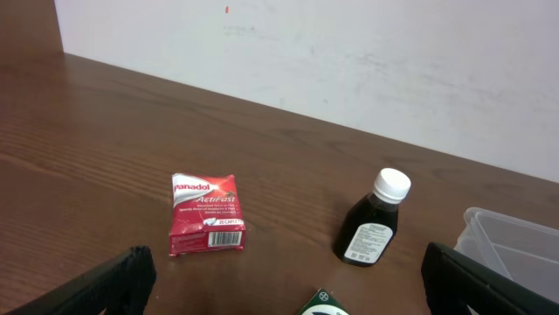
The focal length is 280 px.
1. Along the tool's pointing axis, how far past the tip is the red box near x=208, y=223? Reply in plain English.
Only counting the approach direction, the red box is forward of the fingertip plane by 14.2 centimetres.
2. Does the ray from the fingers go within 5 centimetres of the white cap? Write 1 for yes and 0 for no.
0
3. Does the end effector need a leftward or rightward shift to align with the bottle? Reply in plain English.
To grasp the bottle, the jaws have to slide right.
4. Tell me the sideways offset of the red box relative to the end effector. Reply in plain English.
The side offset from the fingertips to the red box works out to 6.9 centimetres to the left.
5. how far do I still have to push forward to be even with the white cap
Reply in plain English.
The gripper's remaining advance to be level with the white cap is 14.9 centimetres.
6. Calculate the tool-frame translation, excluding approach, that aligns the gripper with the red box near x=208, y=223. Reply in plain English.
The sideways and vertical offset from the gripper's axis to the red box near x=208, y=223 is 6.9 centimetres to the left and 10.1 centimetres down.
